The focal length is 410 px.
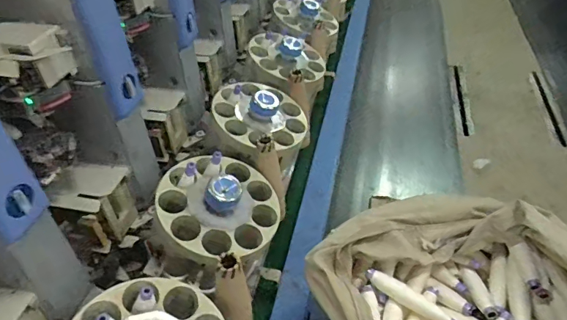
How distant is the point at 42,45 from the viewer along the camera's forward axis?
68.4 cm

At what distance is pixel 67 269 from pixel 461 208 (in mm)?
845

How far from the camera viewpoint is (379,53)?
8.950ft

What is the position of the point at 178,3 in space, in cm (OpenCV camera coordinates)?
(-26.1, -38.8, 102.2)

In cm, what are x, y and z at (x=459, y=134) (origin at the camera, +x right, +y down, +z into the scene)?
(100.9, -14.5, 236.2)

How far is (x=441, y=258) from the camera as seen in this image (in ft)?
3.012

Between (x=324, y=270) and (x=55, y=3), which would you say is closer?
(x=55, y=3)

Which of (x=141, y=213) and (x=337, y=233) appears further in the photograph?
(x=141, y=213)

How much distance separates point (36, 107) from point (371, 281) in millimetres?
732

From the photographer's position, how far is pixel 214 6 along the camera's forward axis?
1338mm

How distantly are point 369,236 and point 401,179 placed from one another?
1.229 m

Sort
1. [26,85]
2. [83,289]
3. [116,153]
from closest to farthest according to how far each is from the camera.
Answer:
1. [26,85]
2. [83,289]
3. [116,153]

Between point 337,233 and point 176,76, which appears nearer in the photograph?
point 337,233

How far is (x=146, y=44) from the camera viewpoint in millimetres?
1070

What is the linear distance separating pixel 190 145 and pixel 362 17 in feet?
6.191

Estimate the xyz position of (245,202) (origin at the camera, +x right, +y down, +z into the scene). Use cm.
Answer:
(-7.9, 8.8, 86.0)

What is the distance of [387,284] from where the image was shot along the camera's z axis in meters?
0.861

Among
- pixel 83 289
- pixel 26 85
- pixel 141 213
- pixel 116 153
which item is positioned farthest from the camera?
pixel 141 213

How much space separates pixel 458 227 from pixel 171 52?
0.824 metres

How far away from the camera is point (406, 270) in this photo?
35.88 inches

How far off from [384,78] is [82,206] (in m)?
2.203

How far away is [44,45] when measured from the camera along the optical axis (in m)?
0.686

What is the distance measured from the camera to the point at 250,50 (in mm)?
1328
